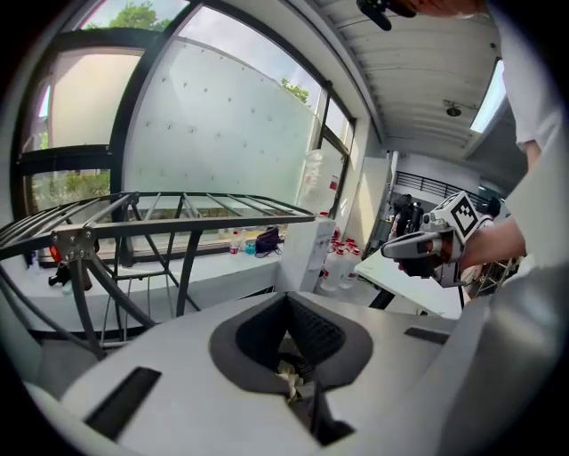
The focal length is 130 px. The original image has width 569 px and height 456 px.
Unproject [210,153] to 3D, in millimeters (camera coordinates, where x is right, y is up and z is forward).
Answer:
(-534, 526, 810)

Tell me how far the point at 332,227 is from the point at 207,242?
1.034 m

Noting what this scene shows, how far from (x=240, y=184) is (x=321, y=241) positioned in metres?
0.795

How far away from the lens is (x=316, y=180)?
0.898m

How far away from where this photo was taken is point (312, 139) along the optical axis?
140.8 cm

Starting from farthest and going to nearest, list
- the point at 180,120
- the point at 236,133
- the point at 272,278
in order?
1. the point at 272,278
2. the point at 236,133
3. the point at 180,120

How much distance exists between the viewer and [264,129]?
101.1 centimetres

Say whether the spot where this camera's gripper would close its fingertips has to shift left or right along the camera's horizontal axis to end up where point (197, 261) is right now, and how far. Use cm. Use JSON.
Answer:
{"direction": "left", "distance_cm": 64.5}

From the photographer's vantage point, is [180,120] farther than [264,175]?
No

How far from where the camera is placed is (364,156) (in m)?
1.837

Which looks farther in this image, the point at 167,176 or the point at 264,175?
the point at 264,175

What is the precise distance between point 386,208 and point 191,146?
2957mm

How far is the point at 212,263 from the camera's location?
0.893 meters

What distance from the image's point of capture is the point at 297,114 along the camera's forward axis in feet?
3.825

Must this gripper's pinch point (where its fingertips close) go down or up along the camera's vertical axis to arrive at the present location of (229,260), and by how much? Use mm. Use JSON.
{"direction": "down", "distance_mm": 204}

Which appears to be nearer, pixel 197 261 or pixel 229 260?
pixel 197 261

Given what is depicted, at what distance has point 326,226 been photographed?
954 millimetres

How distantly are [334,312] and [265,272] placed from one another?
1085 mm

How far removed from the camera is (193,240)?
24.4 cm

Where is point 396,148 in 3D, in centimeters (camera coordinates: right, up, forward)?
(259.0, 184.2, 230.3)

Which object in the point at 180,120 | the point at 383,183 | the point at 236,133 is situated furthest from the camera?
the point at 383,183

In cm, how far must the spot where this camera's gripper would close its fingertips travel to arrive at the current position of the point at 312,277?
106.9

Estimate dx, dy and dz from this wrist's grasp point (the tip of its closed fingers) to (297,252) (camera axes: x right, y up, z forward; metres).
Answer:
(0.084, -0.137, 0.897)

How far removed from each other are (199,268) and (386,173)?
8.008 ft

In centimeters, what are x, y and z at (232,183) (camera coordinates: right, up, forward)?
(-42.5, 35.1, 100.8)

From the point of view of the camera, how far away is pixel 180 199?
19.63 inches

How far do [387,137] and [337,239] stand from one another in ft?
9.538
